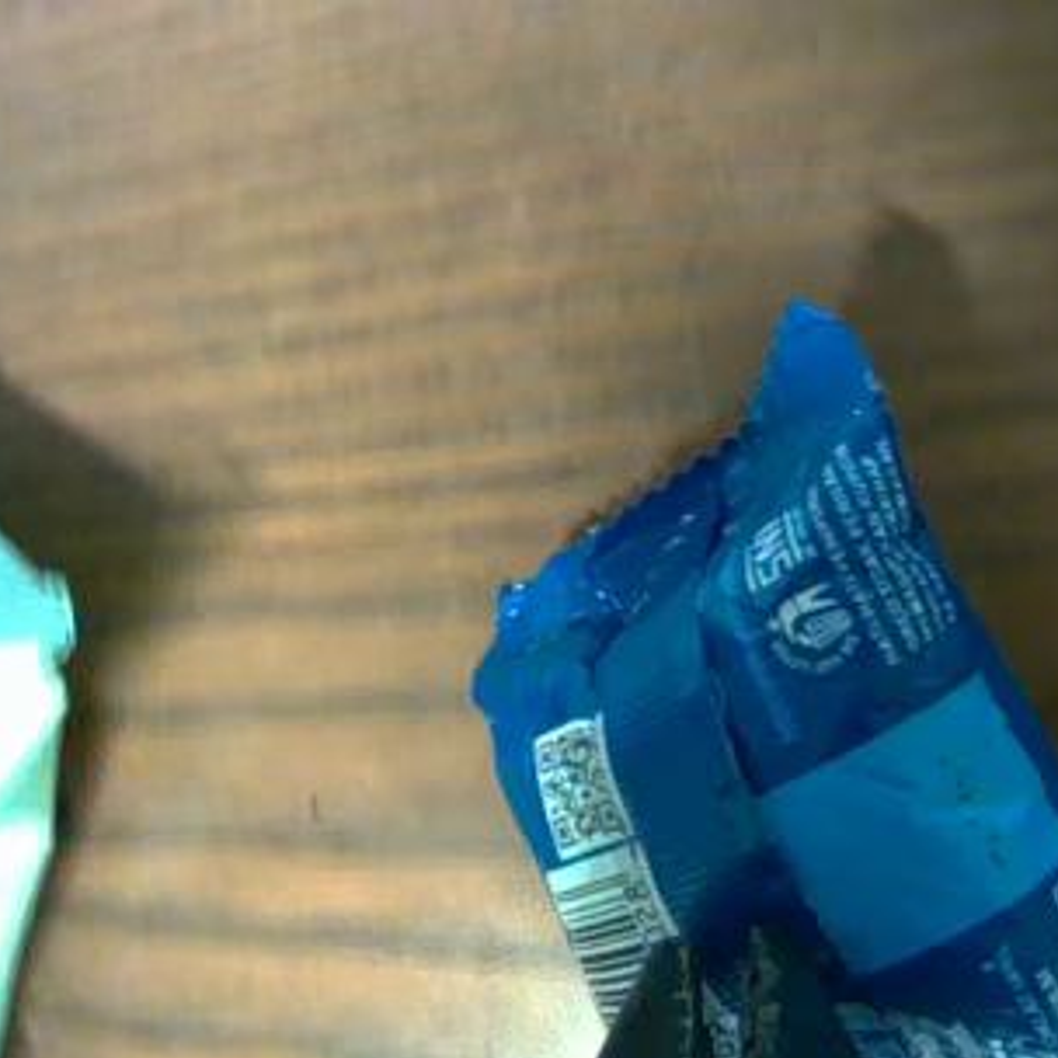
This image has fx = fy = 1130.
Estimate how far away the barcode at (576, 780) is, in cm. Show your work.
Actual size: about 1.2 cm
Endpoints: (561, 725), (595, 845)
Size in pixels = sqrt((595 - 561)^2 + (845 - 725)^2) = 125 px
Distance = focal length * actual size / size in pixels = 1130 * 1.2 / 125 = 10.8 cm
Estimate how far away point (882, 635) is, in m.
0.102
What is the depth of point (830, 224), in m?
0.128
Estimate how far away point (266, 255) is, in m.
0.143
